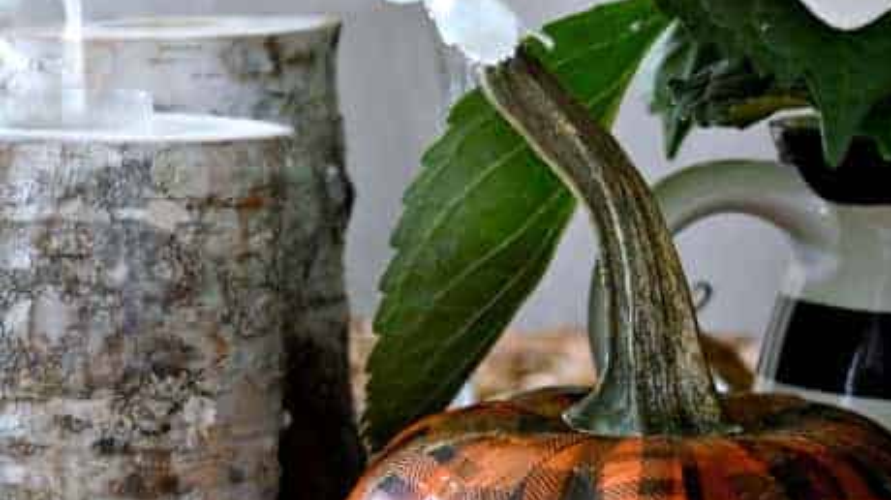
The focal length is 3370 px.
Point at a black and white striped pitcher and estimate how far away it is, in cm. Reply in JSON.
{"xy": [890, 382], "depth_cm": 69.2}
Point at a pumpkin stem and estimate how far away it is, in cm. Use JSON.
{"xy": [632, 264], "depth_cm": 63.4}
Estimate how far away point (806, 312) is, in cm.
70.7
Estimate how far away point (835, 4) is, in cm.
57.7
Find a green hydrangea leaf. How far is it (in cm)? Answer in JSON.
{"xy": [487, 223], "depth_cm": 70.0}
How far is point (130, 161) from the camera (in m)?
0.665
